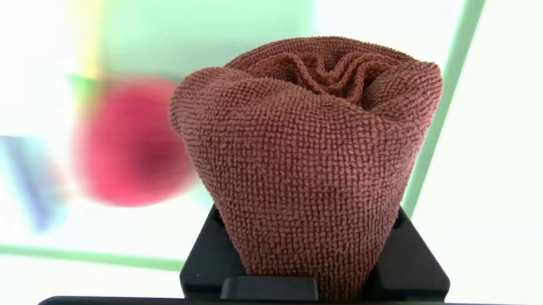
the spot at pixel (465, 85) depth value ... 17.2cm
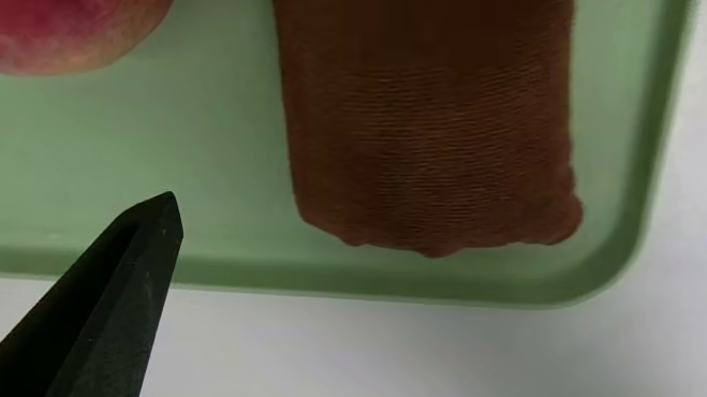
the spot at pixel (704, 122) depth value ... 22.5cm
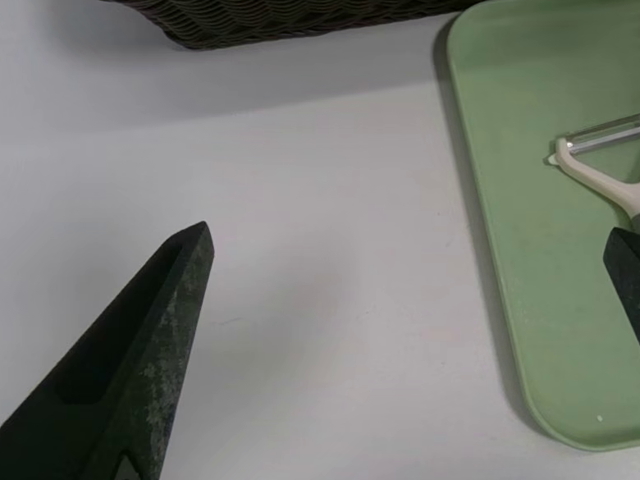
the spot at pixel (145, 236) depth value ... 31.8cm
